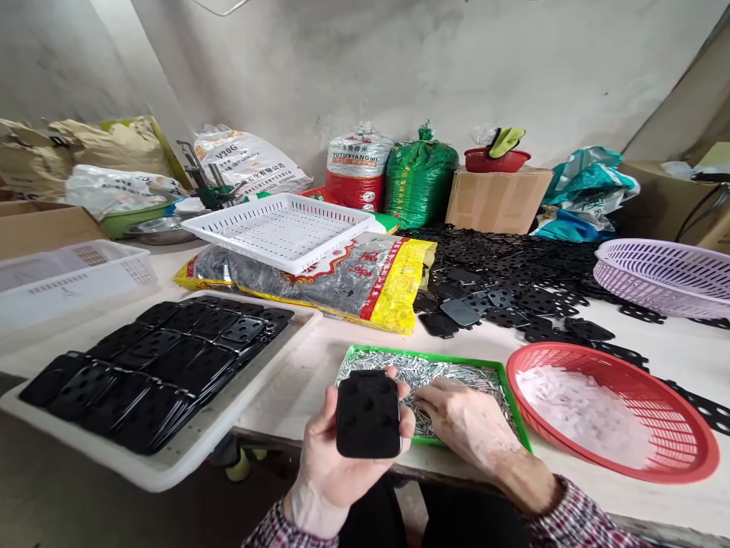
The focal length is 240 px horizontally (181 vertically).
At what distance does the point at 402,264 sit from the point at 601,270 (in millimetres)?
516

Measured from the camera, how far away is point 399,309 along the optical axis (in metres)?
0.460

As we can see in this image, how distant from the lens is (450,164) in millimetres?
967

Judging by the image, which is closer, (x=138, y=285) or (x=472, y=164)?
(x=138, y=285)

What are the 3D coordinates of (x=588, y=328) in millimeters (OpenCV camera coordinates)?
(452, 147, 477)

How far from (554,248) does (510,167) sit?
1.283ft

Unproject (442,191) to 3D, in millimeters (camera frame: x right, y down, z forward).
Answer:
(334, -472, 1026)

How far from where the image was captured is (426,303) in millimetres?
523

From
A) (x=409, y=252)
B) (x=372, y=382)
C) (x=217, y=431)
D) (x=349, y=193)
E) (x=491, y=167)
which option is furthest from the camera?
(x=349, y=193)

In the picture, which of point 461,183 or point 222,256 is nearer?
point 222,256

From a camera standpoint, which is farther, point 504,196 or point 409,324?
point 504,196

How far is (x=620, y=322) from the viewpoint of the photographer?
19.79 inches

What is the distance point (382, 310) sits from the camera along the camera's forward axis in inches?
18.24

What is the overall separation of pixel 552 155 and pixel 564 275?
0.854 meters

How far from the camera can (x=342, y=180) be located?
1.099 metres

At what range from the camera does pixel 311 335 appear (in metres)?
0.485

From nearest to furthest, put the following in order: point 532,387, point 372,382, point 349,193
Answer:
point 372,382 → point 532,387 → point 349,193

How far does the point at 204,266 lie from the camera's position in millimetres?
596

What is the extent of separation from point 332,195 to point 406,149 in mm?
405

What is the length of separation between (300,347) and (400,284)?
10.07 inches

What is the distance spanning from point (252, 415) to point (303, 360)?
0.118m

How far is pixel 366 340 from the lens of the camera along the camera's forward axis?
0.474 m

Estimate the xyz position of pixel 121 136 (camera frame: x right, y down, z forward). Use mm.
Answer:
(-1181, -885, 1178)
